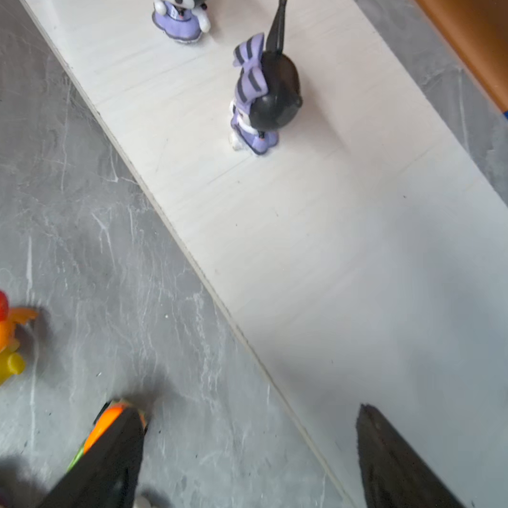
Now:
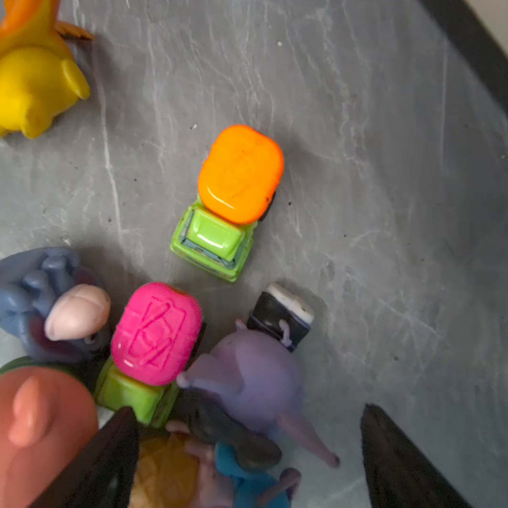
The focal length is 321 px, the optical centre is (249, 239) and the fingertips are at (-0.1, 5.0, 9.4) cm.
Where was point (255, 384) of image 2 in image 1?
out of view
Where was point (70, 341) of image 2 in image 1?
out of view
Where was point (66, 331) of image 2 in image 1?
out of view
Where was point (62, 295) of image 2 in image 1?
out of view
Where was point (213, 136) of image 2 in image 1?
[112, 381]
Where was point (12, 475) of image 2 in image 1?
out of view
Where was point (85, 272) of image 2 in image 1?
out of view
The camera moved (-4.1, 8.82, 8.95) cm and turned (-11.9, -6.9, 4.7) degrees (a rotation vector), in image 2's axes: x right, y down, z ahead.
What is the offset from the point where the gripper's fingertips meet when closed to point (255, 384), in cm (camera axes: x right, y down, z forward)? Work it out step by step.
In image 1: out of view, so can't triangulate
Depth ≈ 10.2 cm
Right of the camera ≈ 0.2 cm
Down from the camera ≈ 4.3 cm
From the fingertips = (right, down, depth) - fingertips = (0.2, 4.3, 10.2) - (-0.1, 5.0, 9.4) = (0.3, -0.7, 0.8) cm
Would the fingertips close on that exact spot? maybe
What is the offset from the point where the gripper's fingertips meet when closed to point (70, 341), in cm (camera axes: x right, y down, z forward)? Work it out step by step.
In image 1: out of view, so can't triangulate
Depth ≈ 11.2 cm
Right of the camera ≈ -6.2 cm
Down from the camera ≈ 3.3 cm
From the fingertips = (right, down, depth) - fingertips = (-6.2, 3.3, 11.2) - (-0.1, 5.0, 9.4) = (-6.1, -1.7, 1.8) cm
Would the fingertips close on that exact spot? no
